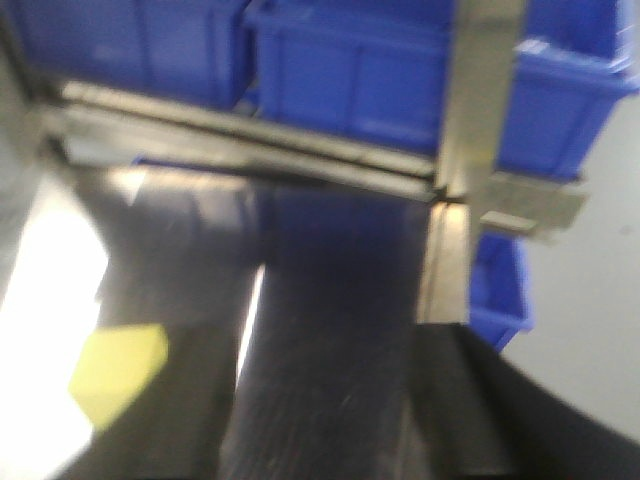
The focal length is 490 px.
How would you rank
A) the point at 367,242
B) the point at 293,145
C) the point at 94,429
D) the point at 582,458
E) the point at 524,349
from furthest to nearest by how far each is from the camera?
1. the point at 524,349
2. the point at 293,145
3. the point at 367,242
4. the point at 94,429
5. the point at 582,458

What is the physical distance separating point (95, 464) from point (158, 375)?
0.96 inches

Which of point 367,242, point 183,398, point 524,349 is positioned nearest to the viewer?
point 183,398

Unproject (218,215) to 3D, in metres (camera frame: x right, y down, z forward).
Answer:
(-0.126, -0.010, 0.613)

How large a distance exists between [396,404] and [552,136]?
1.328ft

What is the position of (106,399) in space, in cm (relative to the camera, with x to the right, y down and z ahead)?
(-16.4, 13.5, 38.3)

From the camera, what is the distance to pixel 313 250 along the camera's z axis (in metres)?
0.569

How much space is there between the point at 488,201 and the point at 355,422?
1.141ft

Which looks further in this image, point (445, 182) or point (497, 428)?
point (445, 182)

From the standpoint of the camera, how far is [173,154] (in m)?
0.661

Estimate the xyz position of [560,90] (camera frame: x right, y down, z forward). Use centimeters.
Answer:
(28.2, -15.6, 58.7)

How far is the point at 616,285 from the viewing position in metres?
1.611

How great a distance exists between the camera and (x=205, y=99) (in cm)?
69.7

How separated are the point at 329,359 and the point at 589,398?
115.7 cm

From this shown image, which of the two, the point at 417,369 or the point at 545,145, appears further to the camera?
the point at 545,145

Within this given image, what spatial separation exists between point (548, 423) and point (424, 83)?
1.928 ft

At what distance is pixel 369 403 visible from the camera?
42.4cm

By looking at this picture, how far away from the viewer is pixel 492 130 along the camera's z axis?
57.3 centimetres

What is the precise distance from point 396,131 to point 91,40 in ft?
1.379

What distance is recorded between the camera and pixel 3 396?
1.392 feet

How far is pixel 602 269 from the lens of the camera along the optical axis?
166.6 cm

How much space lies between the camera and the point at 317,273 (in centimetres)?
54.0

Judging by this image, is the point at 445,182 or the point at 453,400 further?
the point at 445,182
